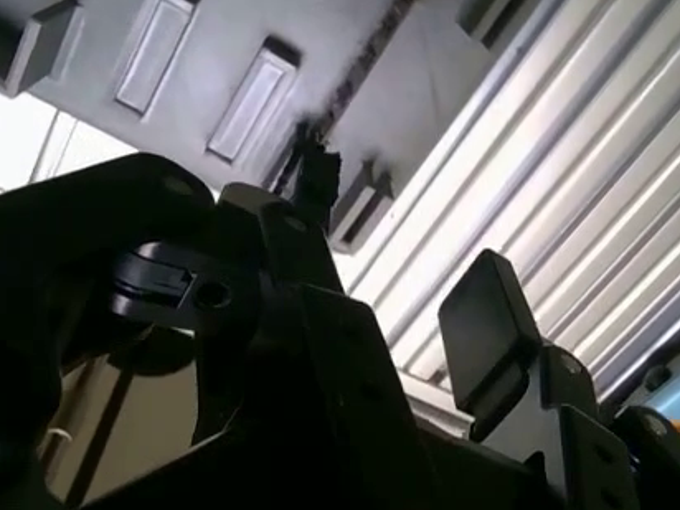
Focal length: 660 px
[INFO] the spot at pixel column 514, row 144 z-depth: 12.2 inches.
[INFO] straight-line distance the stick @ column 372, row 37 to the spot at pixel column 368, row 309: 8.1 inches.
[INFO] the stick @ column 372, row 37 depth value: 10.8 inches.
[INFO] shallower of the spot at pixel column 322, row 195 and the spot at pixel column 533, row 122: The spot at pixel column 322, row 195.
